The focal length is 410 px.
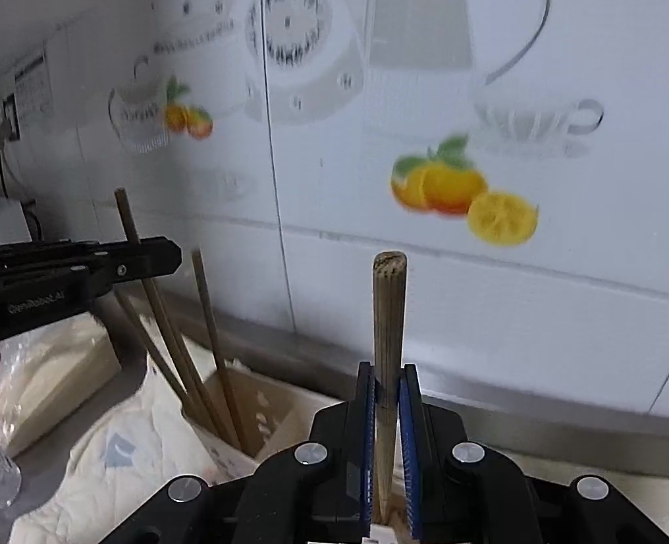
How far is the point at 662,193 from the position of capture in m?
0.178

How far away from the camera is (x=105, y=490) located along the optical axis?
1.101 feet

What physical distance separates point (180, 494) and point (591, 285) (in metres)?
0.258

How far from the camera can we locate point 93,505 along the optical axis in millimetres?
318

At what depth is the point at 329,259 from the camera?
12.74 inches

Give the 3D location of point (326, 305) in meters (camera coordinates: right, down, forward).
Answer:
(-0.007, 0.029, 0.350)

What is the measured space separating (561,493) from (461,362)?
252mm

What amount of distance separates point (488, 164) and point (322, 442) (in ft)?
0.658

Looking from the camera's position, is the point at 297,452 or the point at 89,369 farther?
the point at 89,369

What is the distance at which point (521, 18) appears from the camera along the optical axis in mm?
176

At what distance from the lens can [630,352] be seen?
0.756 ft

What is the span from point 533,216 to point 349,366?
197 millimetres

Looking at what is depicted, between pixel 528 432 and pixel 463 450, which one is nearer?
pixel 463 450

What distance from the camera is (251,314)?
0.407 m

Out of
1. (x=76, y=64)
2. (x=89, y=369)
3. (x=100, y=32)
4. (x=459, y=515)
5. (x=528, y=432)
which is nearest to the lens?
(x=459, y=515)

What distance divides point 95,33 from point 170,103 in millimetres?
164

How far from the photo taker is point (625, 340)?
0.751ft

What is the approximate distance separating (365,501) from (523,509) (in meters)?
0.030

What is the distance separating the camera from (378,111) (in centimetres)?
24.6

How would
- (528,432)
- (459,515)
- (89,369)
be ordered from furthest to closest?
1. (89,369)
2. (528,432)
3. (459,515)

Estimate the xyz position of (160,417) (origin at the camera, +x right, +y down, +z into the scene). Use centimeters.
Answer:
(-20.6, 16.6, 42.0)

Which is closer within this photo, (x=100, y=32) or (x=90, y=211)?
(x=100, y=32)

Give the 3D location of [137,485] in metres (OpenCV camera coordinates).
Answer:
(-0.213, 0.219, 0.345)
